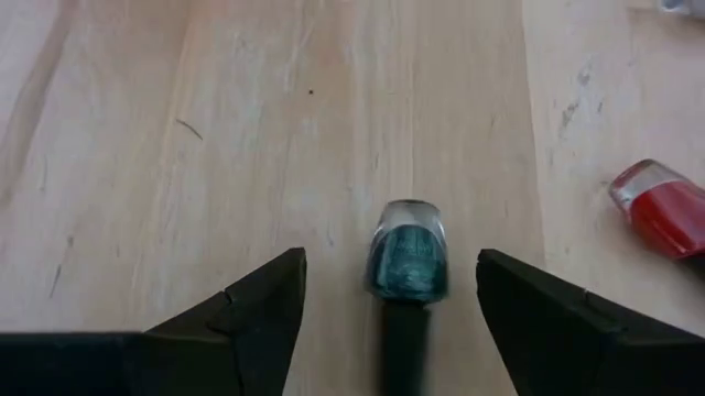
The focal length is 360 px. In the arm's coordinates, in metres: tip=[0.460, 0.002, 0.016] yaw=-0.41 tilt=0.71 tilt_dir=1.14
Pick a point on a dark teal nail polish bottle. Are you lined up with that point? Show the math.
Dark teal nail polish bottle: at (408, 262)
Spot straight below the gripper: (388, 258)
Error right in the image ≈ 0.004 m
Error up in the image ≈ -0.002 m
Image right, in the arm's axes = (cos(yaw), sin(yaw)) = (cos(-0.41), sin(-0.41)) = (0.917, -0.399)
Image up, in the arm's axes = (-sin(yaw), cos(yaw)) = (0.399, 0.917)
Move = error right · image right + error up · image up = 0.004 · (0.917, -0.399) + (-0.002) · (0.399, 0.917) = (0.003, -0.003) m
Goal = tip + move = (0.460, 0.002) + (0.003, -0.003) = (0.463, -0.001) m
Length of the move = √(0.003² + (-0.003)²) = 0.004 m
Lined up (within 0.02 m)? 0.004 < 0.02, so yes
